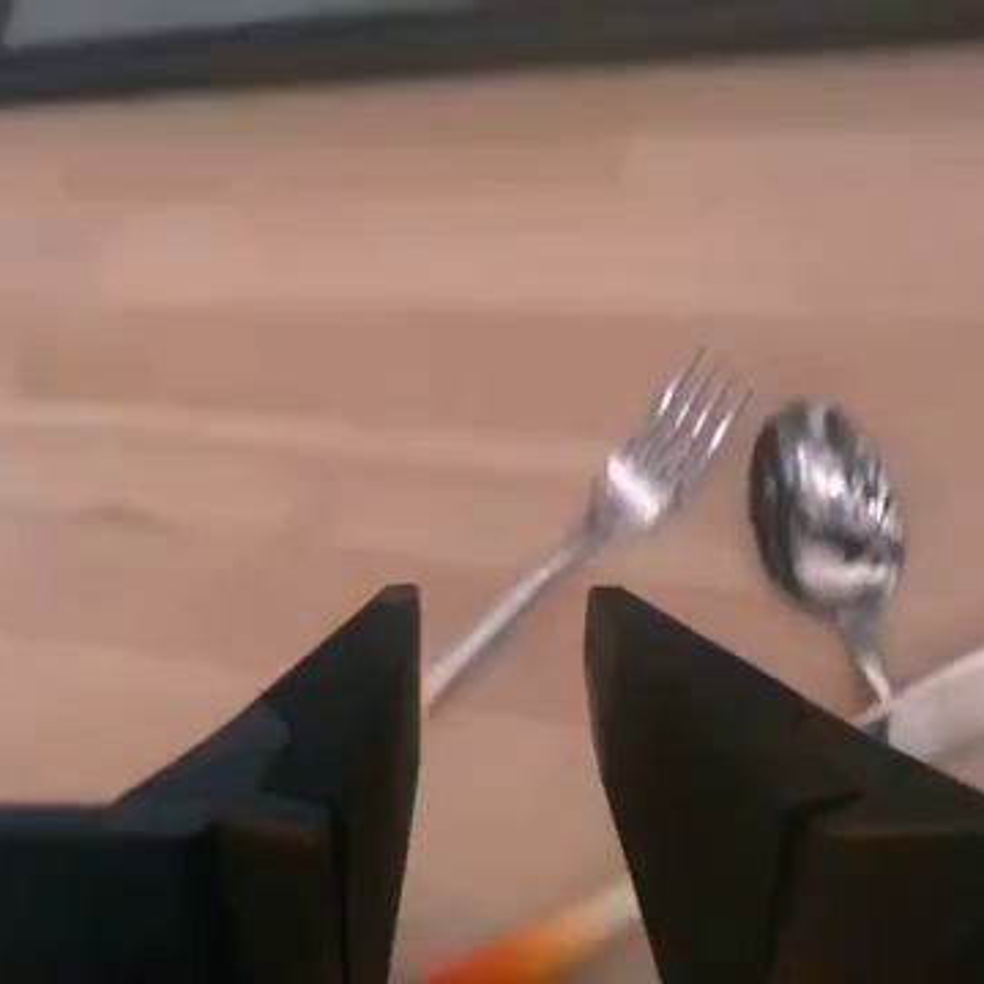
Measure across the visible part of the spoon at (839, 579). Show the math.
Actual size ≈ 8.7 cm
Edges: (798, 399), (866, 695)
Size in the image = sqrt((866 - 798)^2 + (695 - 399)^2) = 304 px
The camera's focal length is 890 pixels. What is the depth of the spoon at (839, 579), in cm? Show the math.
Distance from the camera = focal length * actual size / size in the image = 890 * 8.7 / 304 = 25.5 cm
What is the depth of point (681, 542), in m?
0.280
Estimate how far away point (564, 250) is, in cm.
31.7
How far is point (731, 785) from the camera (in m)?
0.070
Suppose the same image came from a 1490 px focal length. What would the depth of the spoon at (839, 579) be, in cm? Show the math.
Distance from the camera = focal length * actual size / size in the image = 1490 * 8.7 / 304 = 42.6 cm
